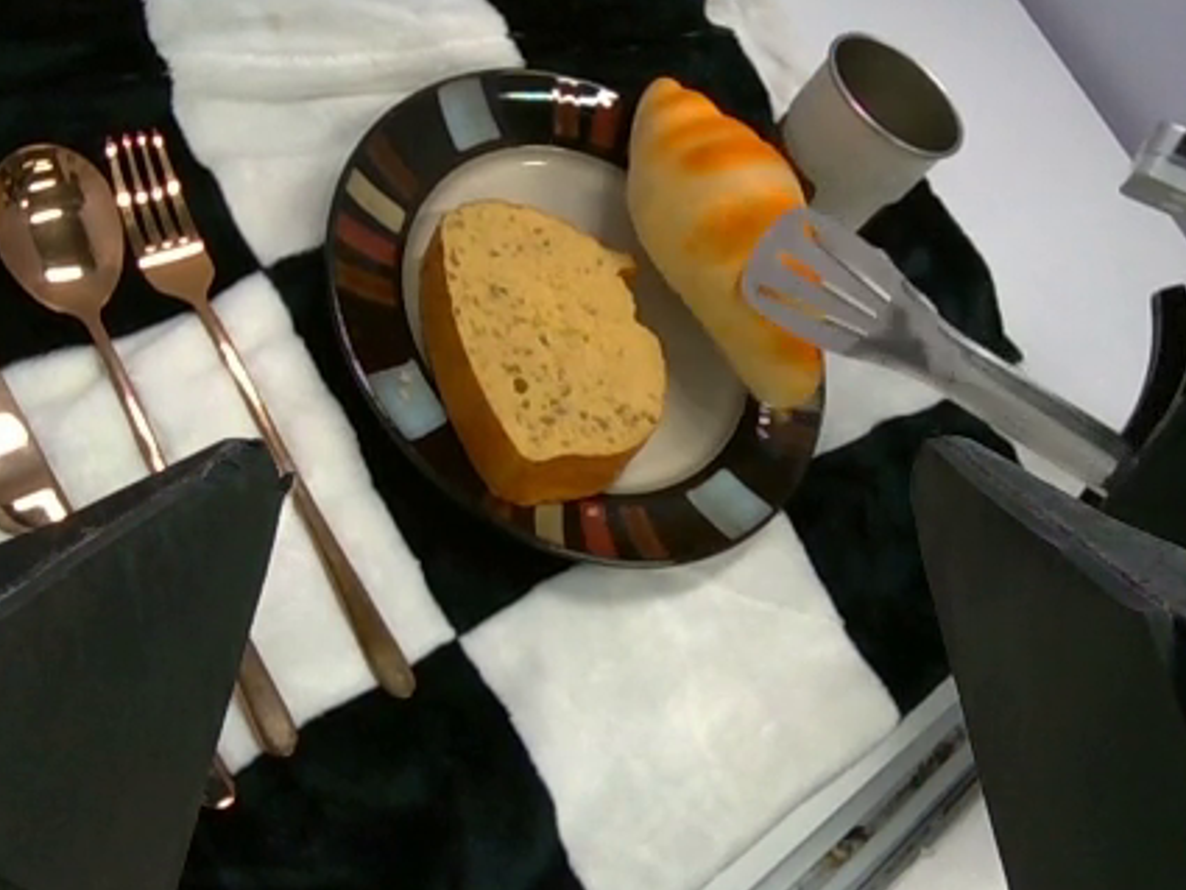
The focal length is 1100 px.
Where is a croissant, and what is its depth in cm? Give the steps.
Pixel: (710, 185)
Opposite edges: (670, 286), (799, 188)
Apparent size = √((799 − 670)² + (286 − 188)²) = 162 px
Physical size ≈ 6.4 cm
Distance = focal length × physical size / apparent size = 1100 × 6.4 / 162 = 43.5 cm
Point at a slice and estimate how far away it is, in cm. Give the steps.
Pixel: (542, 352)
Opposite edges: (495, 201), (590, 496)
Apparent size = √((590 − 495)² + (496 − 201)²) = 310 px
Physical size ≈ 12.0 cm
Distance = focal length × physical size / apparent size = 1100 × 12.0 / 310 = 42.6 cm
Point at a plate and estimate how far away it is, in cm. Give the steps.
Pixel: (528, 138)
Opposite edges: (407, 101), (699, 560)
Apparent size = √((699 − 407)² + (560 − 101)²) = 544 px
Physical size ≈ 21.3 cm
Distance = focal length × physical size / apparent size = 1100 × 21.3 / 544 = 43.1 cm
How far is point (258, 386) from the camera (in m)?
0.370
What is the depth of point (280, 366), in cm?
37.6
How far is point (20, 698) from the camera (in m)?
0.086
